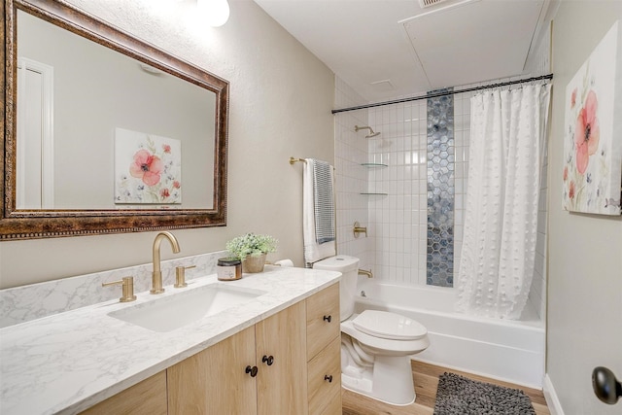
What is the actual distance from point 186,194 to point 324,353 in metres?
0.93

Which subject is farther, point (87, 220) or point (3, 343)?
point (87, 220)

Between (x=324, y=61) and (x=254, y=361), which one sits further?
(x=324, y=61)

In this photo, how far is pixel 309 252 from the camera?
205cm

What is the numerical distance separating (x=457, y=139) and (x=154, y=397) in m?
3.10

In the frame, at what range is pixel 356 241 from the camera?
2936 millimetres

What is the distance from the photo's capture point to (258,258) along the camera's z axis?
1.43m

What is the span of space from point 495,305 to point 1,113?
2680 millimetres

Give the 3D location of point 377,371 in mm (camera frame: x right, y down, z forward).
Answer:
(413, 1019, 1822)

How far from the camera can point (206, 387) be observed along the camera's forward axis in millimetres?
737

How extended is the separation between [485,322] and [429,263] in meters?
1.03

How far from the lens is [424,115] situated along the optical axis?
10.0 ft

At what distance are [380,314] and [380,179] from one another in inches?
65.6

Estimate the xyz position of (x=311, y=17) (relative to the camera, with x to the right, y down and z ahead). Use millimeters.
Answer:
(3, -1173, 1809)

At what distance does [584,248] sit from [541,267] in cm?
101

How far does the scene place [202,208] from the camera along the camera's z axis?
1392 millimetres

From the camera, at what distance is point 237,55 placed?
1.59 metres

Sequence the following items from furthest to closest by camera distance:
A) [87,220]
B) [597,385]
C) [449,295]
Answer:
[449,295]
[87,220]
[597,385]

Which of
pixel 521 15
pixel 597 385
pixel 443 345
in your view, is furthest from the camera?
pixel 443 345

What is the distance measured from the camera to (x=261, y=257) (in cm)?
145

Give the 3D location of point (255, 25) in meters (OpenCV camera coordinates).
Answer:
(-0.33, -1.06, 1.71)

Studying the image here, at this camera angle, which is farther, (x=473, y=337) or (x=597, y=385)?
(x=473, y=337)

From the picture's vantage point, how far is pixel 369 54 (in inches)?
88.9
